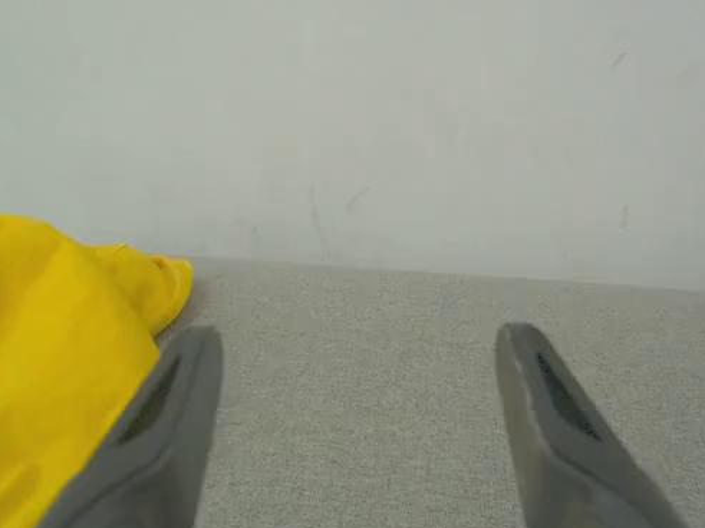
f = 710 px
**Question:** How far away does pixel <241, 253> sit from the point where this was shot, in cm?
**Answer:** 66.4 cm.

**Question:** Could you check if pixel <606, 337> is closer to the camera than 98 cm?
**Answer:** Yep.

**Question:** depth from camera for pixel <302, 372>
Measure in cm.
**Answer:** 36.9 cm.

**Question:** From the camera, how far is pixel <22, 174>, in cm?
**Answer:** 66.1 cm.

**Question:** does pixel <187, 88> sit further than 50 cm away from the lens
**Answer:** Yep.

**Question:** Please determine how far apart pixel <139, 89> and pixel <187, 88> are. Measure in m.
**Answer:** 0.041 m.

